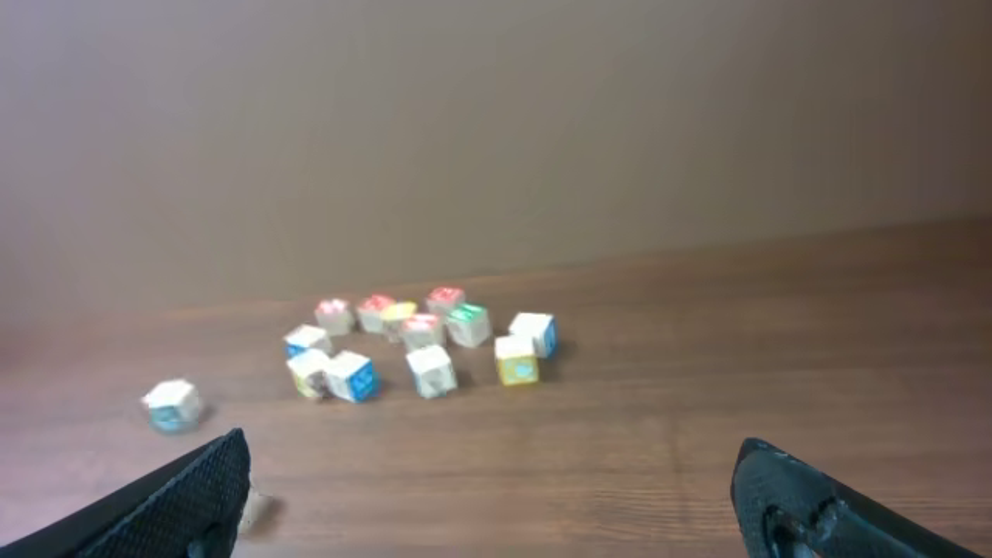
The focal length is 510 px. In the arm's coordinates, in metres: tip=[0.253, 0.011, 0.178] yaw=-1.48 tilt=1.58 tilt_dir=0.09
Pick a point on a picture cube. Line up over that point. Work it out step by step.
Picture cube: at (428, 361)
Going straight down, the gripper lands: below the image
Error right in the image ≈ -0.085 m
Error up in the image ≈ 0.293 m
Image right, in the arm's axes = (cos(yaw), sin(yaw)) = (cos(-1.48), sin(-1.48)) = (0.091, -0.996)
Image up, in the arm's axes = (-sin(yaw), cos(yaw)) = (0.996, 0.091)
Move = error right × image right + error up × image up = -0.085 × (0.091, -0.996) + 0.293 × (0.996, 0.091) = (0.284, 0.111) m
Goal = tip + move = (0.253, 0.011) + (0.284, 0.111) = (0.537, 0.122) m
Distance to move = √(0.284² + 0.111²) = 0.305 m
Lined up before moving (within 0.02 m)? 0.305 ≥ 0.02, so no
